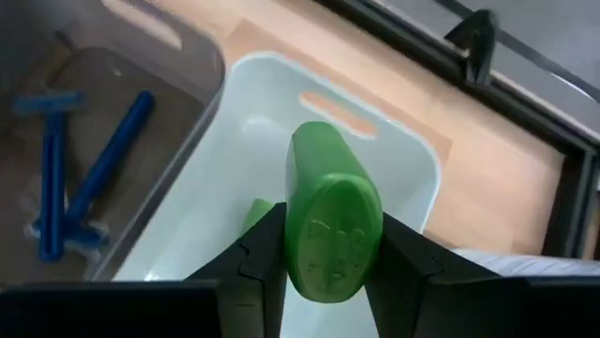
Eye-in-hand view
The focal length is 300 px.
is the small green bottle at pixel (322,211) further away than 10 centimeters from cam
No
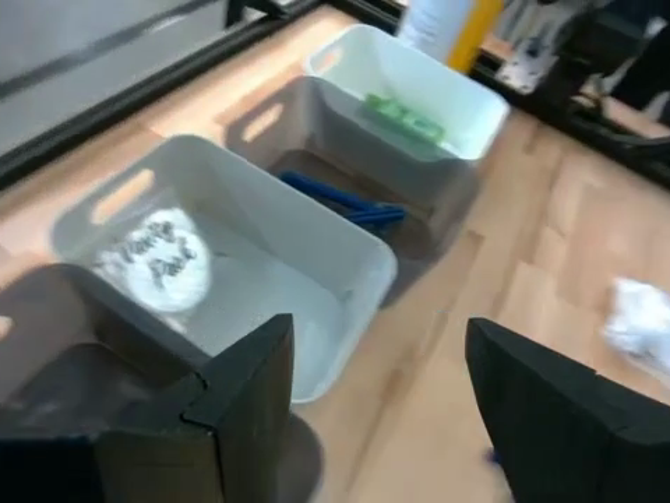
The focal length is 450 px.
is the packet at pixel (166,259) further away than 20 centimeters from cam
Yes
